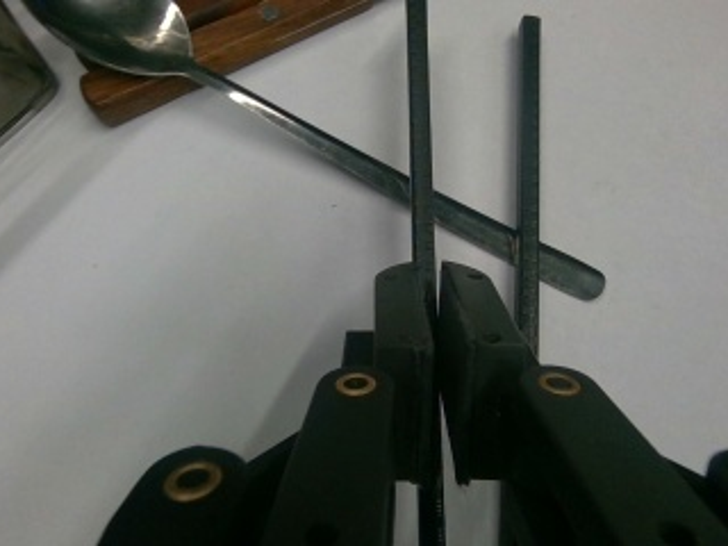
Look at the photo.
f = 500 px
Of pixel <497, 164> and pixel <160, 469>, which has the smaller depth?
Answer: pixel <160, 469>
Which is nearer to us in this shot, pixel <32, 180> or pixel <35, 501>?
Answer: pixel <35, 501>
Can you tell how far pixel <613, 192> is from the camera? Measure in mm. No need to be exact.
Answer: 141 mm
Along the viewing direction, how far away is pixel <262, 326>? Measure in mm. No need to be exact.
Answer: 125 mm
